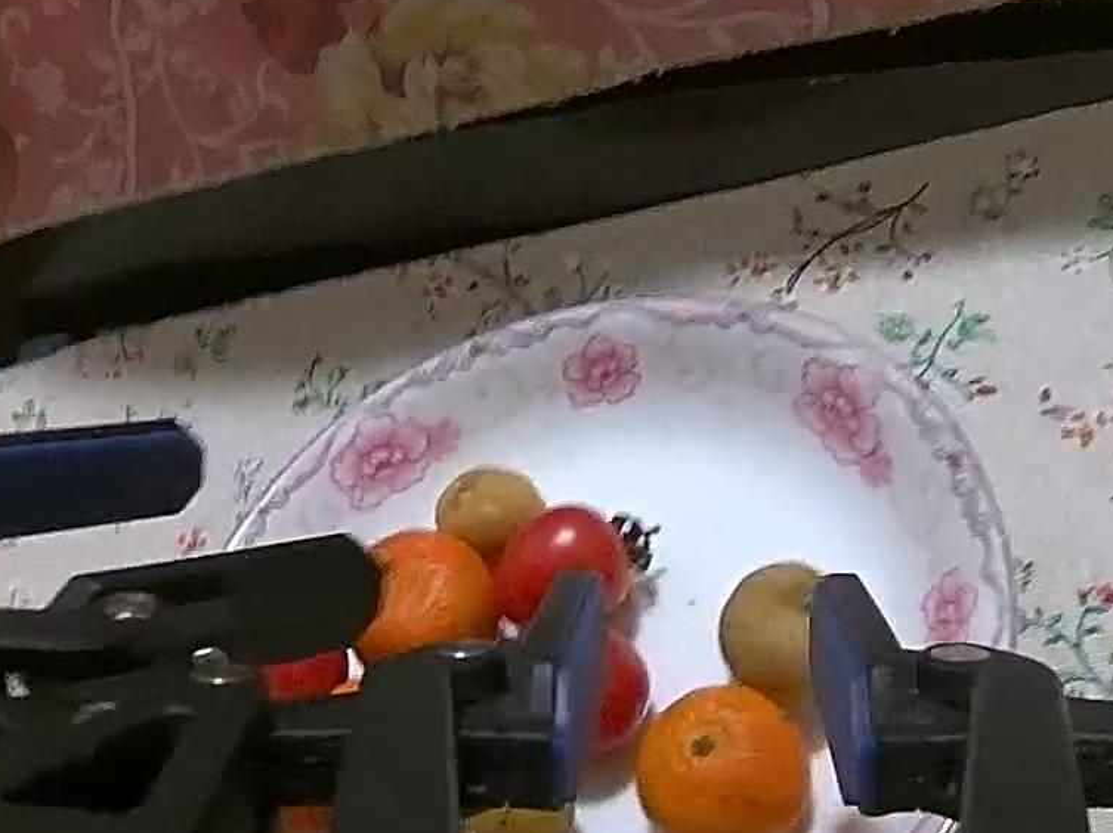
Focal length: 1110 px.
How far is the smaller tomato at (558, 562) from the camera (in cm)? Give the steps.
Real span ~ 2.9 cm
Edges: (496, 571), (629, 552)
Span in the image = sqrt((629 - 496)**2 + (571 - 552)**2) = 134 px
Distance = focal length * real span / span in the image = 1110 * 2.9 / 134 = 24.0 cm
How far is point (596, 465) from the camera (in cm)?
27.0
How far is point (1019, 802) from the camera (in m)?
0.07
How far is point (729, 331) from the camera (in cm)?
26.3
